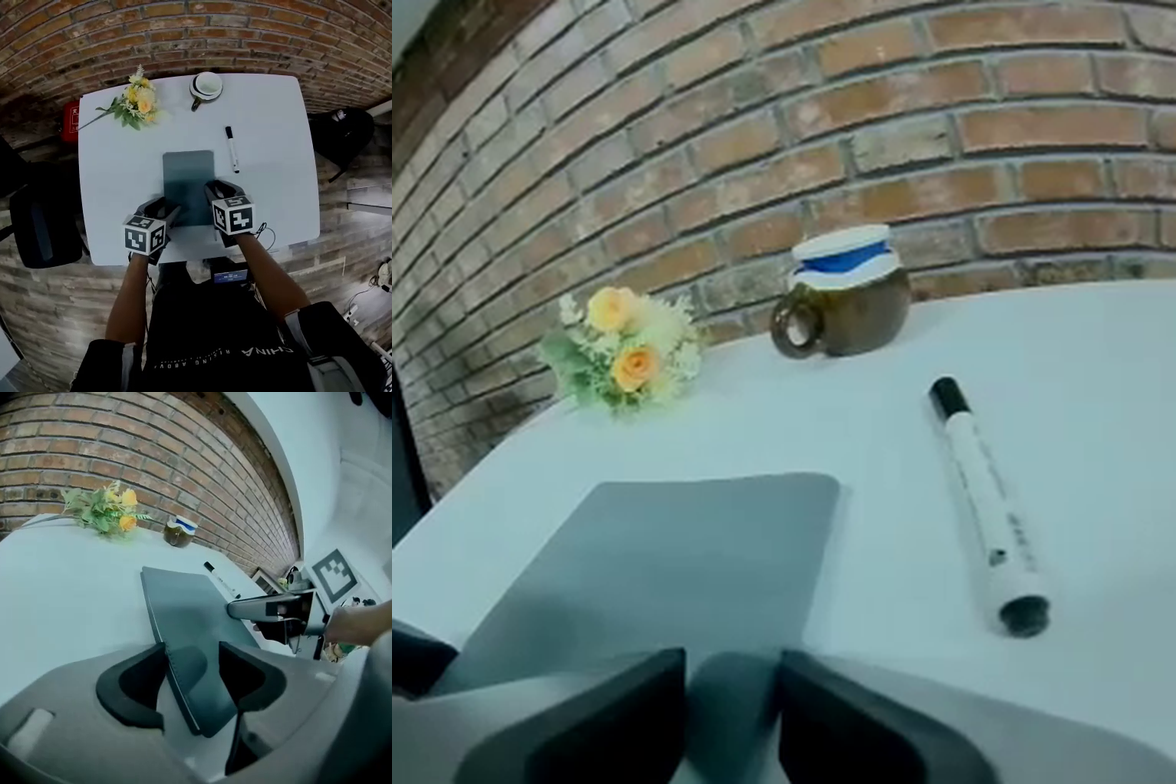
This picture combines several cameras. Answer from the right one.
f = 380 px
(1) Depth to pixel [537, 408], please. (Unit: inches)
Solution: 30
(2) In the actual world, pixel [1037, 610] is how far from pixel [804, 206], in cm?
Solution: 48
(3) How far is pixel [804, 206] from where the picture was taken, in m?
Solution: 0.47
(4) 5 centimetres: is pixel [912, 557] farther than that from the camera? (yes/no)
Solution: Yes.
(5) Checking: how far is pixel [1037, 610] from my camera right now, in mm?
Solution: 90
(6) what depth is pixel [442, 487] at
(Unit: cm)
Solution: 114
